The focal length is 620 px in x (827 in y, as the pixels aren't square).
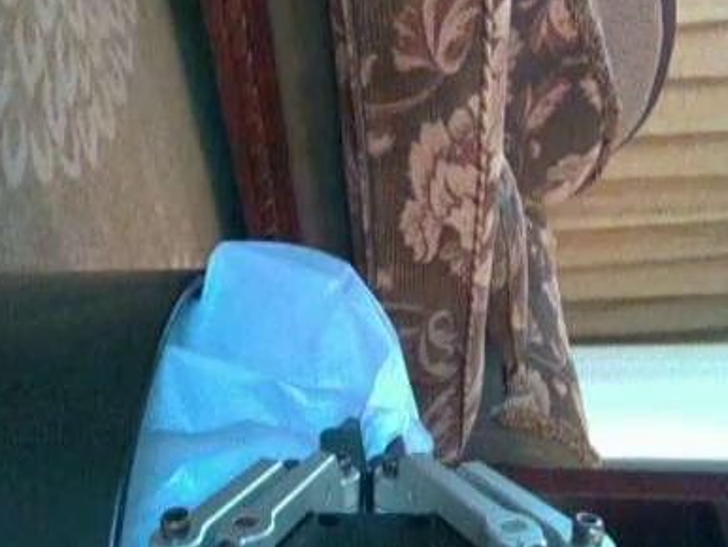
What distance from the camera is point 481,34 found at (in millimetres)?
722

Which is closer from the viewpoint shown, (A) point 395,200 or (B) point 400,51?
(B) point 400,51

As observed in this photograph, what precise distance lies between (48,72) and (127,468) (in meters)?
0.469

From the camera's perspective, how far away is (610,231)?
9.469 feet

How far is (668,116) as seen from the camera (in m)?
2.528

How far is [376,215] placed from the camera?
830 mm

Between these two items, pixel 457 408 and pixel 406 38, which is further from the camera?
pixel 457 408

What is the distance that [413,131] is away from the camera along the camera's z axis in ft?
2.518

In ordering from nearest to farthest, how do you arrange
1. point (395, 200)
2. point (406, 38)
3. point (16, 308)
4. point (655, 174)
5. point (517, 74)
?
1. point (16, 308)
2. point (406, 38)
3. point (395, 200)
4. point (517, 74)
5. point (655, 174)

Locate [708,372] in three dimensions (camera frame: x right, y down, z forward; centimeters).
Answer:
(148.8, 32.0, 275.5)

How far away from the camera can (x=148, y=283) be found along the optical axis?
0.852 ft

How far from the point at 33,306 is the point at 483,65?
602mm

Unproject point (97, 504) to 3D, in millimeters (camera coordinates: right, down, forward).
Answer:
(-89, 58, 202)

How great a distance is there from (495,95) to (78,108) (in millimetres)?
494

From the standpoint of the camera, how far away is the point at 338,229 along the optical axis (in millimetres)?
955

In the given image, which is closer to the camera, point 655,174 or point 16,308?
point 16,308

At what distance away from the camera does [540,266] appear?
164.6 centimetres

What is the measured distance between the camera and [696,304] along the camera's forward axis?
306.3cm

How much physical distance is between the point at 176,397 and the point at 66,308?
2.42 inches

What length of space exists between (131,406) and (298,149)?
0.697 m

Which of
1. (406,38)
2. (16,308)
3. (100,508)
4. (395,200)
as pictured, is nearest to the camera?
(100,508)

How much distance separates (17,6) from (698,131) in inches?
103.88

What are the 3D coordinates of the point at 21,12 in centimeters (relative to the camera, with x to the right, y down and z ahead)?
(-30.9, -17.6, 52.7)
